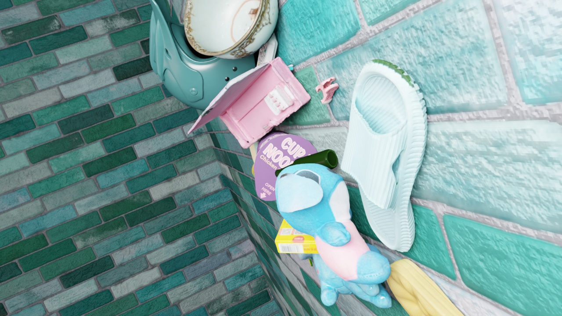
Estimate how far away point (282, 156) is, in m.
0.724
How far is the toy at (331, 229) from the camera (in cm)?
56.1
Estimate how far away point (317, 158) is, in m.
0.663
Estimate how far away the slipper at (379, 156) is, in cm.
46.7
